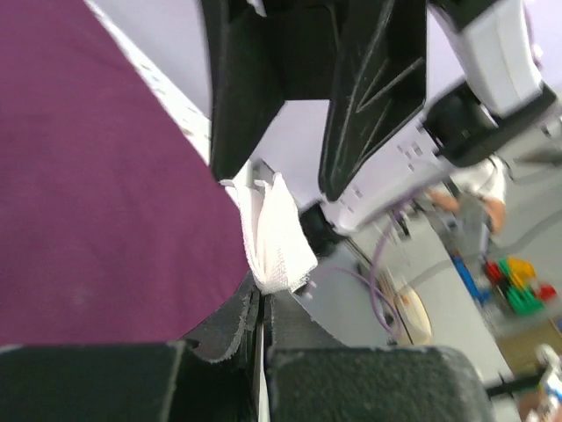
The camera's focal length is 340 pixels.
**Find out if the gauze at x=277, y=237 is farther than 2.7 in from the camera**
Yes.

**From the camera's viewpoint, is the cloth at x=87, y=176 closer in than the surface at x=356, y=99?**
No.

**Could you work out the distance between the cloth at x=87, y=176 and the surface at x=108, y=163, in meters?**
0.042 m.

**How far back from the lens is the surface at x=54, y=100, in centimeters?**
39.8 cm.

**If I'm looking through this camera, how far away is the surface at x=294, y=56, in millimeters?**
182 mm.

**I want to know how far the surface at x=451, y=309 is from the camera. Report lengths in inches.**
81.3 in.

